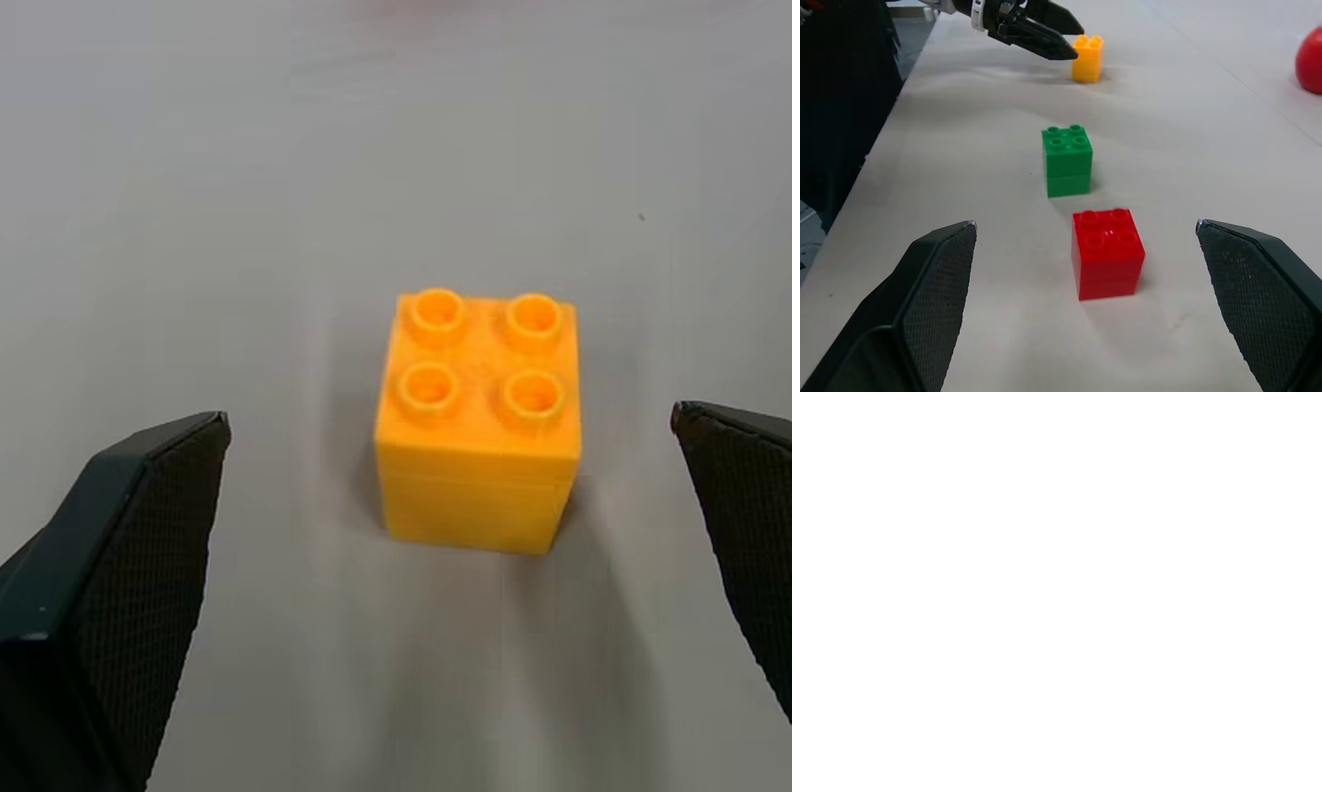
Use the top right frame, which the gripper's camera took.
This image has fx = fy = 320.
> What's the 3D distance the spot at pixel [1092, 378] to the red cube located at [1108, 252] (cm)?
Approximately 5.7 centimeters.
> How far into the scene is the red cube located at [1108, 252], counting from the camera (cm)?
Approximately 14.8 centimeters.
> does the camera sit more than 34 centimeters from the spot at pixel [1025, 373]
No.
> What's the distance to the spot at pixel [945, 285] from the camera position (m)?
Approximately 0.075 meters.
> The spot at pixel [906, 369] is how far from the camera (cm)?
Approximately 6.0 centimeters.
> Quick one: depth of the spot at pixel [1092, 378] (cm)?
Approximately 14.5 centimeters.
